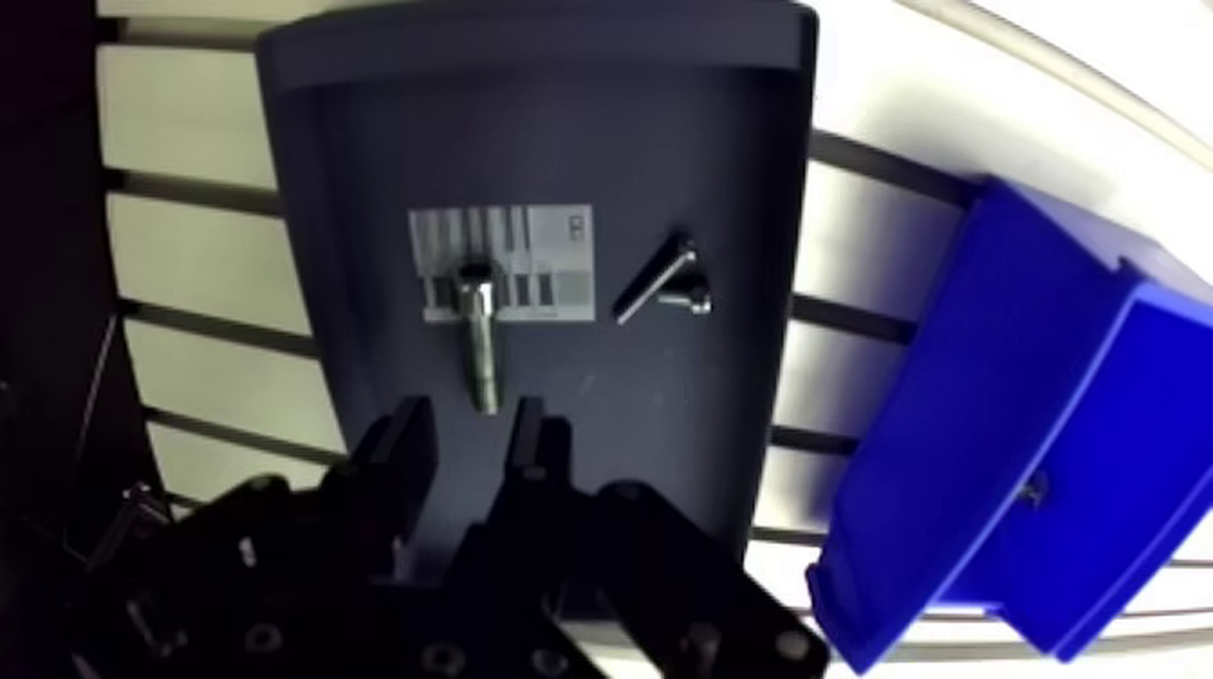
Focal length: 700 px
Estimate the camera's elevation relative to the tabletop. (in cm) 17.8
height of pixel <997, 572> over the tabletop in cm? 2.5
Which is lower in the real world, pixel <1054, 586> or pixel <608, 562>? pixel <1054, 586>
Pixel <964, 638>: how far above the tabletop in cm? 0.0
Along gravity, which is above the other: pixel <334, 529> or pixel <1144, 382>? pixel <334, 529>
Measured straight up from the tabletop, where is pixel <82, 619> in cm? 13.3
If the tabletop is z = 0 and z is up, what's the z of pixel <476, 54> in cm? 3.0
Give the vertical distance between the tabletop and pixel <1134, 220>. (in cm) 0.0
